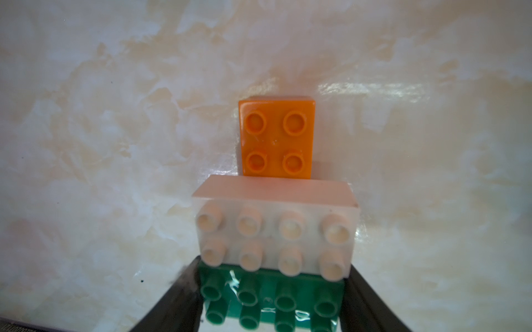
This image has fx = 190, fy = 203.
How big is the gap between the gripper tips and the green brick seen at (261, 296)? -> Roughly 0.7 in
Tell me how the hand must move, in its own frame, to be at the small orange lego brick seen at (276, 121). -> Right by 0.1 in, then up by 2.7 in, then forward by 0.4 in
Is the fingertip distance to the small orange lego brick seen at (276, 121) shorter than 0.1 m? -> Yes
